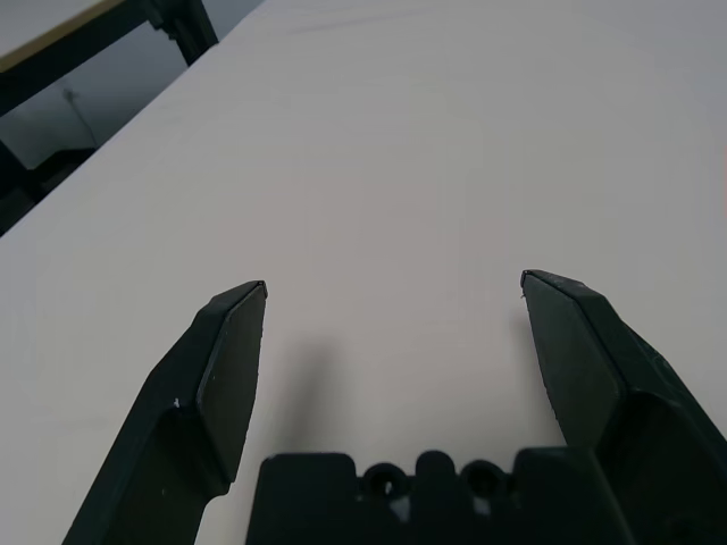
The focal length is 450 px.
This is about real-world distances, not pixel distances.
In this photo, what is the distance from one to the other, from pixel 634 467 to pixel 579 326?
0.027 m

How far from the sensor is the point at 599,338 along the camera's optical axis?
0.086 meters

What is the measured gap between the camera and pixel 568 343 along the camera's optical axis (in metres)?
0.096

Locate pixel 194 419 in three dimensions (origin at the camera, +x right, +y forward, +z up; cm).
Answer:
(-3.0, 7.8, -2.5)

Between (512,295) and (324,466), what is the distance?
10.3cm

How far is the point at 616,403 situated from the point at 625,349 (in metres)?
0.012

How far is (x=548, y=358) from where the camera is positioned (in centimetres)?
10.7

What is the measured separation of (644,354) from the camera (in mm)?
80

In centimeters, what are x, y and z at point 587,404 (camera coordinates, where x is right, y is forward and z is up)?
(4.3, 8.6, -2.5)

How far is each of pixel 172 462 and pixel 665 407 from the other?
83 millimetres

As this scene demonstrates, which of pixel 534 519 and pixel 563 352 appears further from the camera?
pixel 563 352

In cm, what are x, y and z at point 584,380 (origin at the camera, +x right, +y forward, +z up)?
(4.3, 8.8, -2.1)

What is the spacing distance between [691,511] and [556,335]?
43 mm

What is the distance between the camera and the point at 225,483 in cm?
8.8

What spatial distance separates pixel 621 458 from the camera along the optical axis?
0.080 m

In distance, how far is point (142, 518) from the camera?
0.066 m

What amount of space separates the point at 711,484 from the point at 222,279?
0.165 metres

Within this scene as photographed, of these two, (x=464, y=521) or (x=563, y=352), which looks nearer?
(x=464, y=521)

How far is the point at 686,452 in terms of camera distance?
0.220 feet

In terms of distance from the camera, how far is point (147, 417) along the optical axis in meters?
0.074
